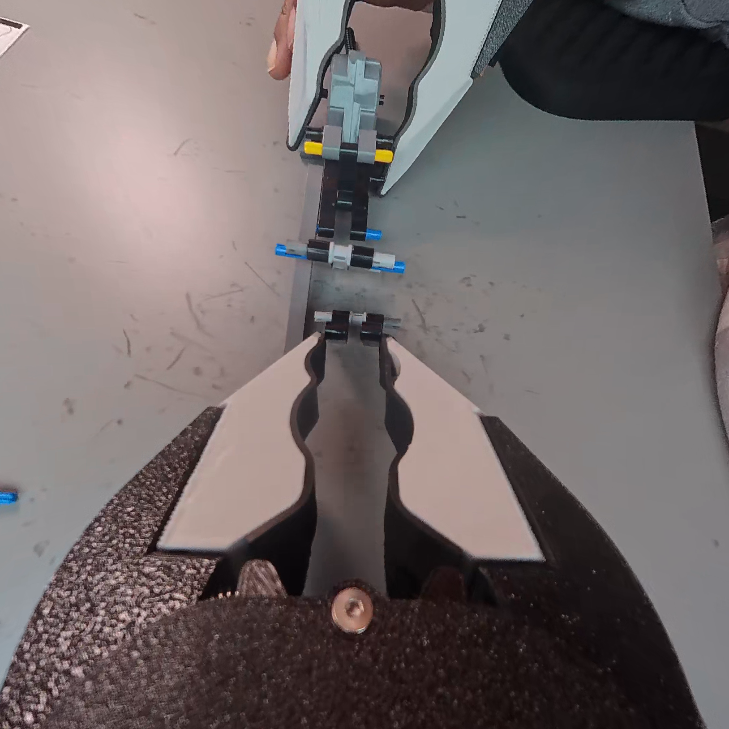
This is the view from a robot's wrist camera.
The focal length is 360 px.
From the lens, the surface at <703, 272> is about 22.1cm away.
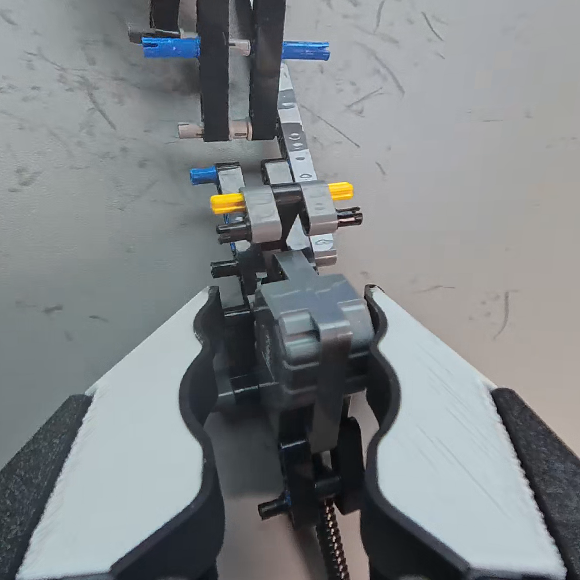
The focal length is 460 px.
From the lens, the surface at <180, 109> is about 17.3cm away.
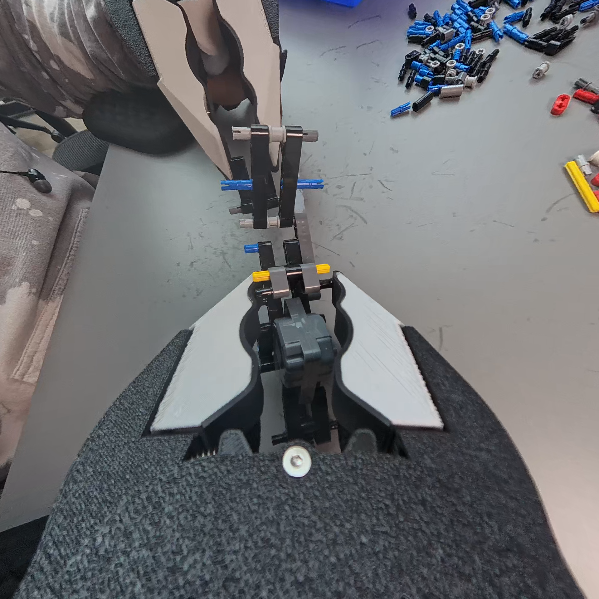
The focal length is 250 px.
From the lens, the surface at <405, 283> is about 17.3cm away.
